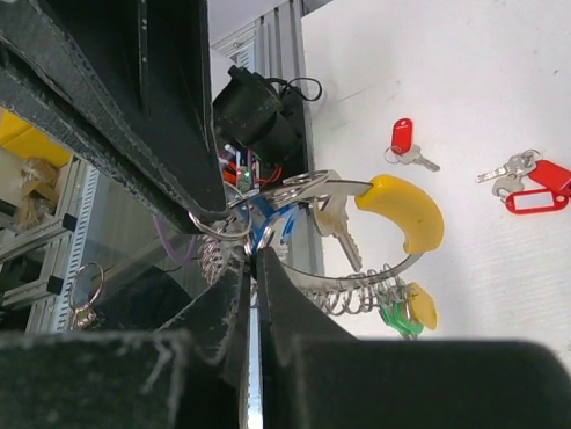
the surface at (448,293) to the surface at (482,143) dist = 16 cm
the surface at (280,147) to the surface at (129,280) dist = 33 cm
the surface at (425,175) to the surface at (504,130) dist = 9 cm
